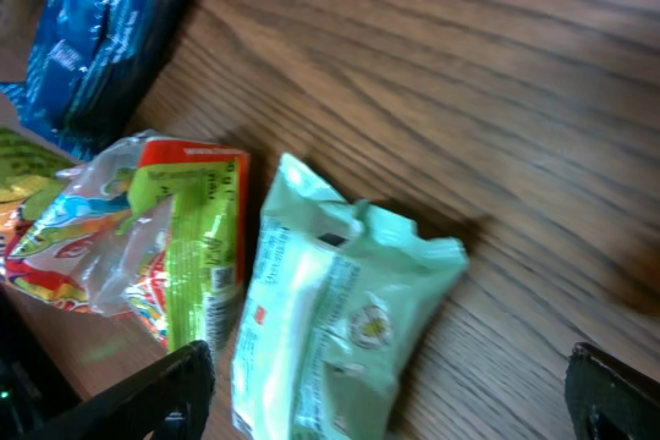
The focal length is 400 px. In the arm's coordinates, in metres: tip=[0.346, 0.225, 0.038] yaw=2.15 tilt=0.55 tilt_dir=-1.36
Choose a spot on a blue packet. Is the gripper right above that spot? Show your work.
Blue packet: at (102, 38)
Where the gripper would land: (422, 327)
Gap right in the image ≈ -0.150 m
Gap up in the image ≈ 0.090 m
Image right, in the arm's axes = (cos(yaw), sin(yaw)) = (cos(2.15), sin(2.15)) = (-0.547, 0.837)
Image up, in the arm's axes = (-sin(yaw), cos(yaw)) = (-0.837, -0.547)
Move = gap right × image right + gap up × image up = -0.150 × (-0.547, 0.837) + 0.090 × (-0.837, -0.547) = (0.007, -0.175) m
New position = tip + move = (0.346, 0.225) + (0.007, -0.175) = (0.353, 0.050) m
Length of the move = √(0.007² + (-0.175)²) = 0.175 m
Lined up (within 0.02 m)? 0.175 ≥ 0.02, so no
